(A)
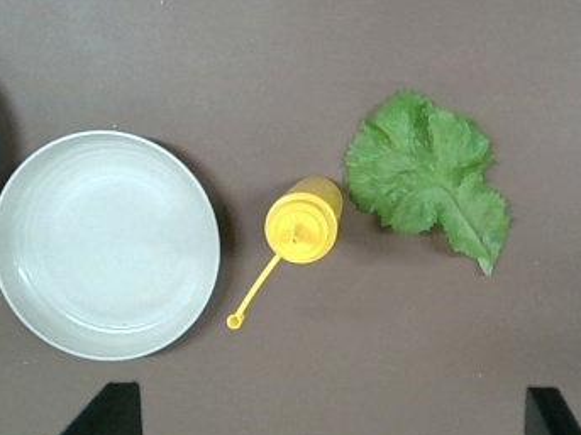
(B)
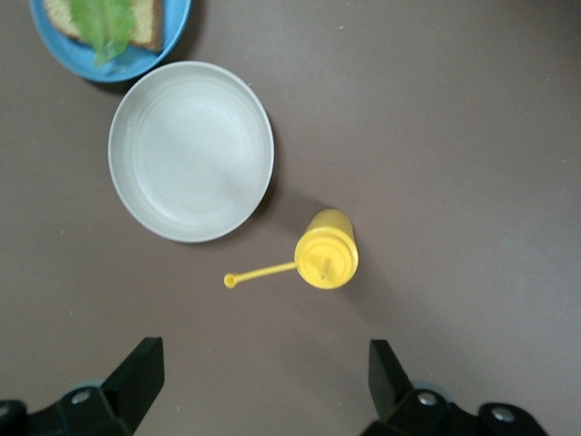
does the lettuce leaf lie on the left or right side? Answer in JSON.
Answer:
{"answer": "left"}
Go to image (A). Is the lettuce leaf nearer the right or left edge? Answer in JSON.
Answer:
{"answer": "right"}
